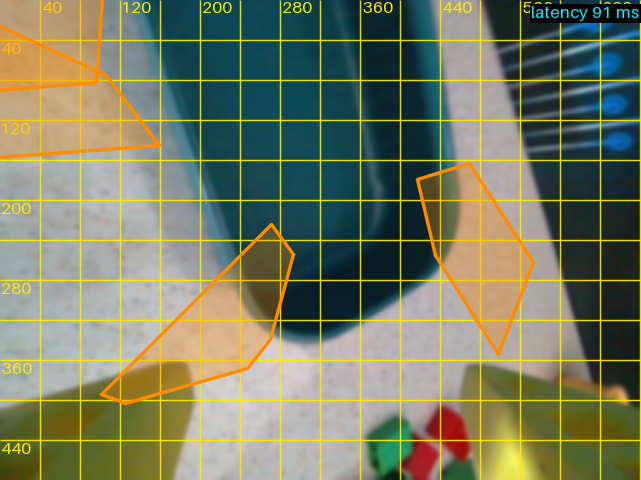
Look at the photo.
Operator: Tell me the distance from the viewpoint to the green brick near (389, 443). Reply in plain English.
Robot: Maybe 0.330 m.
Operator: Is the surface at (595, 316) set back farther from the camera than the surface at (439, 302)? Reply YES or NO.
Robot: YES
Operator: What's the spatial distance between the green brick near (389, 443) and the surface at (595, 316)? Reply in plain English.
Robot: Best guess: 0.359 m.
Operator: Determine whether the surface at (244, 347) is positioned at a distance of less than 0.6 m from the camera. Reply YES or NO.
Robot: YES
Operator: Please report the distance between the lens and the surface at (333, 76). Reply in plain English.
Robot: About 0.269 m.
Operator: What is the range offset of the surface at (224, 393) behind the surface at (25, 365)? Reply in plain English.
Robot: The surface at (224, 393) is 0.062 m farther back.
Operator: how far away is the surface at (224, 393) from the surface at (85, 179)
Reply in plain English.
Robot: Somewhere around 0.155 m.
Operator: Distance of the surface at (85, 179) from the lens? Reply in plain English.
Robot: Roughly 0.198 m from the viewpoint.
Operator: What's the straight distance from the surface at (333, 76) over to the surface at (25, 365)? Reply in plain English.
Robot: 0.247 m or so.
